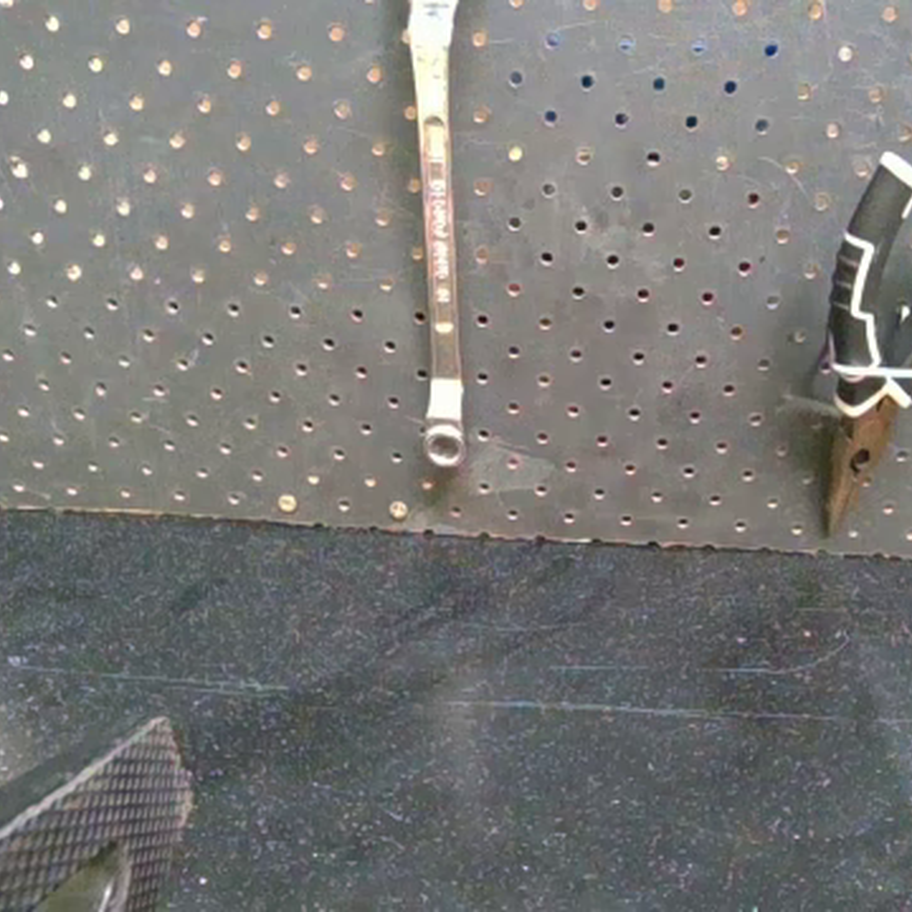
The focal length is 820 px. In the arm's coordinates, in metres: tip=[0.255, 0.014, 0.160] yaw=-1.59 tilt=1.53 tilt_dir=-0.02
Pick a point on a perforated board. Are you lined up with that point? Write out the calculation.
Perforated board: at (95, 229)
Going straight down, the gripper lands: below the picture
Gap right in the picture ≈ -0.203 m
Gap up in the picture ≈ 0.251 m
Picture right, in the arm's axes = (cos(yaw), sin(yaw)) = (cos(-1.59), sin(-1.59)) = (-0.019, -1.000)
Picture up, in the arm's axes = (-sin(yaw), cos(yaw)) = (1.000, -0.019)
Move = gap right × picture right + gap up × picture up = -0.203 × (-0.019, -1.000) + 0.251 × (1.000, -0.019) = (0.255, 0.198) m
Target = tip + move = (0.255, 0.014) + (0.255, 0.198) = (0.510, 0.212) m
Distance to move = √(0.255² + 0.198²) = 0.323 m
Lined up (within 0.02 m)? 0.323 ≥ 0.02, so no
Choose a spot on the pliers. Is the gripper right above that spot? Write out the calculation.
Pliers: at (887, 338)
Going straight down, the gripper lands: below the picture
Gap right in the picture ≈ 0.116 m
Gap up in the picture ≈ 0.247 m
Picture right, in the arm's axes = (cos(yaw), sin(yaw)) = (cos(-1.59), sin(-1.59)) = (-0.019, -1.000)
Picture up, in the arm's axes = (-sin(yaw), cos(yaw)) = (1.000, -0.019)
Move = gap right × picture right + gap up × picture up = 0.116 × (-0.019, -1.000) + 0.247 × (1.000, -0.019) = (0.245, -0.121) m
Target = tip + move = (0.255, 0.014) + (0.245, -0.121) = (0.500, -0.107) m
Distance to move = √(0.245² + (-0.121)²) = 0.273 m
Lined up (within 0.02 m)? 0.273 ≥ 0.02, so no
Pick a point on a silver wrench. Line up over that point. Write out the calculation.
Silver wrench: at (431, 112)
Going straight down, the gripper lands: below the picture
Gap right in the picture ≈ -0.062 m
Gap up in the picture ≈ 0.235 m
Picture right, in the arm's axes = (cos(yaw), sin(yaw)) = (cos(-1.59), sin(-1.59)) = (-0.019, -1.000)
Picture up, in the arm's axes = (-sin(yaw), cos(yaw)) = (1.000, -0.019)
Move = gap right × picture right + gap up × picture up = -0.062 × (-0.019, -1.000) + 0.235 × (1.000, -0.019) = (0.236, 0.058) m
Target = tip + move = (0.255, 0.014) + (0.236, 0.058) = (0.491, 0.072) m
Distance to move = √(0.236² + 0.058²) = 0.243 m
Lined up before the move (within 0.02 m)? 0.243 ≥ 0.02, so no
